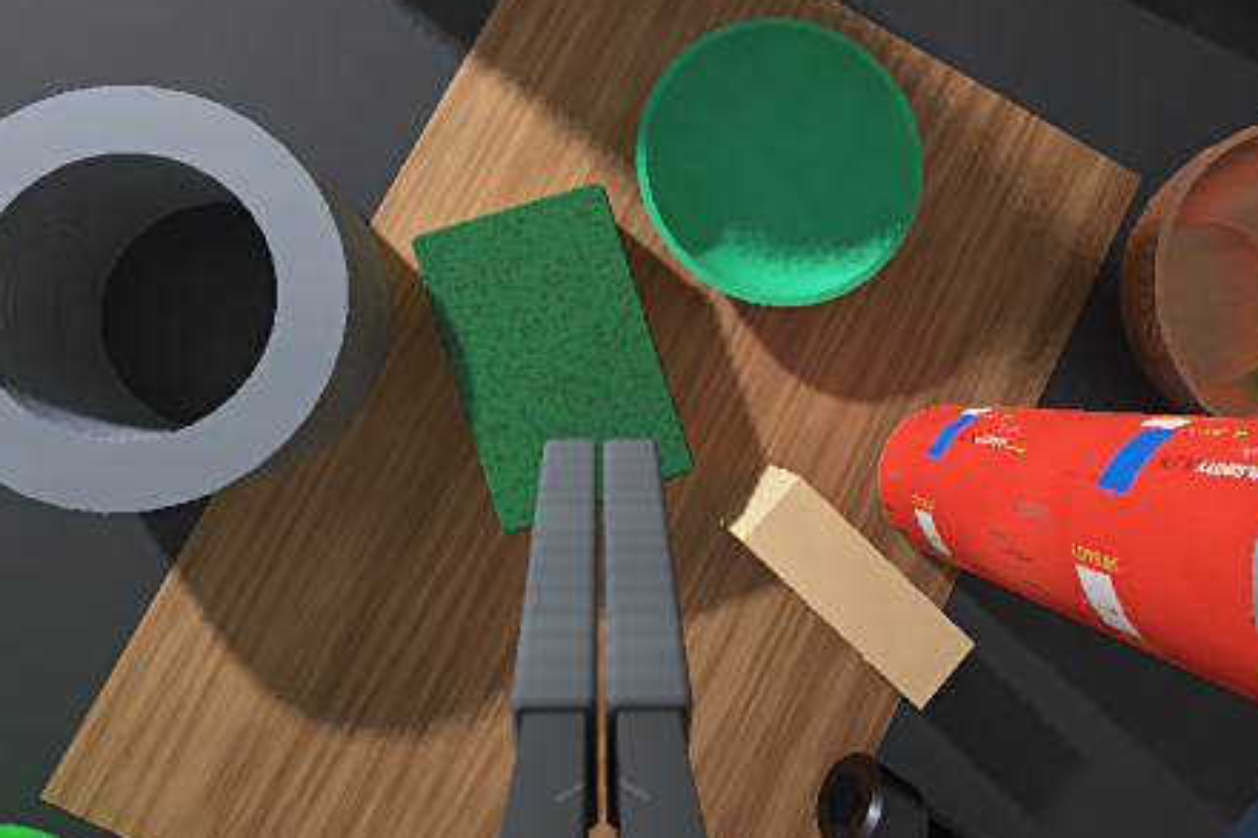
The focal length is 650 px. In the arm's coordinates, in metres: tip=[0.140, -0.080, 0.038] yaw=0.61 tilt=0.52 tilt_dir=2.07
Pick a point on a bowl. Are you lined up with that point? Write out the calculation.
Bowl: pixel (779, 161)
Spot straight below the gripper: (580, 440)
Gap right in the picture ≈ 0.072 m
Gap up in the picture ≈ 0.096 m
Picture right, in the arm's axes = (cos(yaw), sin(yaw)) = (cos(0.61), sin(0.61)) = (0.820, 0.573)
Picture up, in the arm's axes = (-sin(yaw), cos(yaw)) = (-0.573, 0.820)
Move = gap right * picture right + gap up * picture up = 0.072 * (0.820, 0.573) + 0.096 * (-0.573, 0.820) = (0.004, 0.120) m
Target = tip + move = (0.140, -0.080) + (0.004, 0.120) = (0.144, 0.040) m
Length of the move = sqrt(0.004^2 + 0.120^2) = 0.120 m
Lined up (within 0.02 m)? 0.120 >= 0.02, so no
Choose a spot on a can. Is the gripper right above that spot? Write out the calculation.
Can: pixel (1150, 533)
Spot straight below the gripper: (580, 440)
Gap right in the picture ≈ 0.105 m
Gap up in the picture ≈ -0.011 m
Picture right, in the arm's axes = (cos(yaw), sin(yaw)) = (cos(0.61), sin(0.61)) = (0.820, 0.573)
Picture up, in the arm's axes = (-sin(yaw), cos(yaw)) = (-0.573, 0.820)
Move = gap right * picture right + gap up * picture up = 0.105 * (0.820, 0.573) + (-0.011) * (-0.573, 0.820) = (0.092, 0.051) m
Target = tip + move = (0.140, -0.080) + (0.092, 0.051) = (0.232, -0.029) m
Length of the move = sqrt(0.092^2 + 0.051^2) = 0.105 m
Lined up (within 0.02 m)? 0.105 >= 0.02, so no
